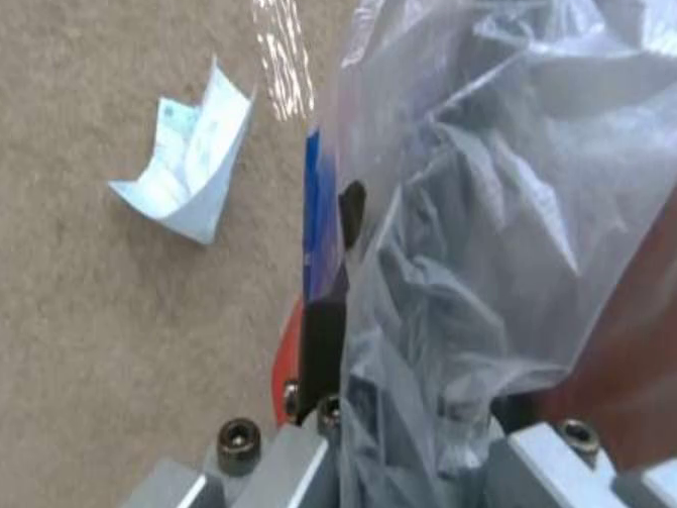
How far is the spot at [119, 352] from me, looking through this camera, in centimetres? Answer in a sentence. From the lens, the spot at [119, 352] is about 35.1 centimetres away.
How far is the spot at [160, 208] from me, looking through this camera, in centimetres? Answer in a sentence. From the lens, the spot at [160, 208] is about 36.3 centimetres away.
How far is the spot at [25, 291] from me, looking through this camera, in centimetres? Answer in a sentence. From the lens, the spot at [25, 291] is about 34.6 centimetres away.
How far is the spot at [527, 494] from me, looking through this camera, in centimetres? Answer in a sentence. From the lens, the spot at [527, 494] is about 8.1 centimetres away.
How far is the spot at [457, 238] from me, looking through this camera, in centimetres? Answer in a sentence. From the lens, the spot at [457, 238] is about 8.5 centimetres away.
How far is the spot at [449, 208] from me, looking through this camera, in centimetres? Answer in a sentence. From the lens, the spot at [449, 208] is about 8.4 centimetres away.
